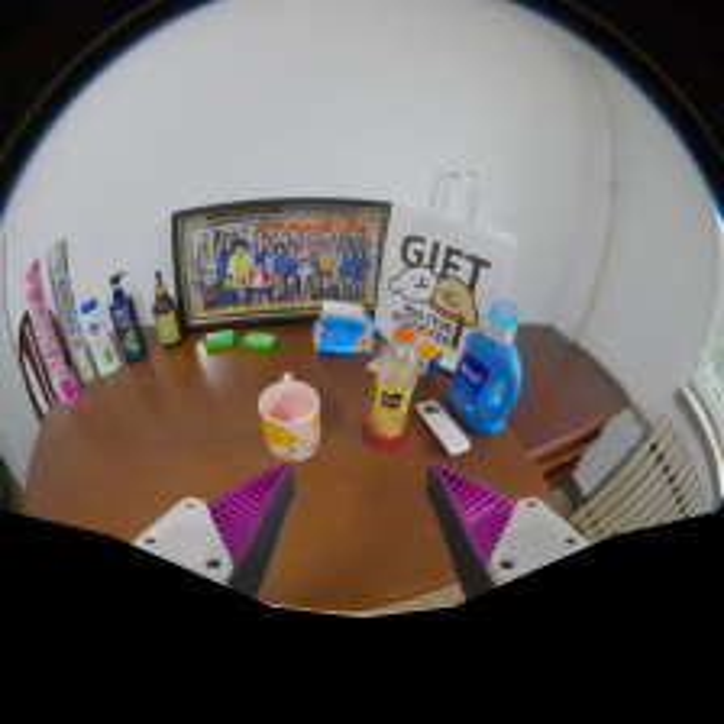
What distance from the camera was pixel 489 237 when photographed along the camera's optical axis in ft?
1.581

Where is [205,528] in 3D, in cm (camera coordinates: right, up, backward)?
(-5.5, -5.8, -7.3)

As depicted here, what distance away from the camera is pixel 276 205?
62.5 centimetres

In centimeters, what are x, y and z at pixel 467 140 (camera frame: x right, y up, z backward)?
(33.7, 71.8, -65.7)

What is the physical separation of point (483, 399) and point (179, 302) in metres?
0.786

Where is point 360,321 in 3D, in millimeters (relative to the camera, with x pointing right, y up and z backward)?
(-8, 92, -666)

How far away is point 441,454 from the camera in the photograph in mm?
470

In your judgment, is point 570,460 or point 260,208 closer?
point 260,208

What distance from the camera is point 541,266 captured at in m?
1.015

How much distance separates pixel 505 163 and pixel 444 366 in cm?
78.9

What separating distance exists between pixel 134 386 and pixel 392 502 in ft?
2.077

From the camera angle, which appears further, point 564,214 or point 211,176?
point 564,214

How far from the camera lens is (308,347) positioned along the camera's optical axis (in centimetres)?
70.3

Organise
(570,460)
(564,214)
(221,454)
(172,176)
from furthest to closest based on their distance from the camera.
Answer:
(570,460)
(564,214)
(172,176)
(221,454)

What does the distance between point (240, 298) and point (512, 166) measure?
103.6cm

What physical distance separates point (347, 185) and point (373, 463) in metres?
0.716

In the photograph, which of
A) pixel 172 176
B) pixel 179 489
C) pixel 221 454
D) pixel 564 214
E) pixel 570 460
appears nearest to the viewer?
pixel 179 489

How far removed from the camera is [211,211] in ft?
1.886

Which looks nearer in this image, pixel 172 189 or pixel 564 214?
pixel 172 189

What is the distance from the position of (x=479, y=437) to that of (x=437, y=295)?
0.324 metres

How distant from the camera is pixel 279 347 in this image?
0.694 metres

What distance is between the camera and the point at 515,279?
3.342 ft

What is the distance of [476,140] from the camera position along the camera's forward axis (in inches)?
25.93
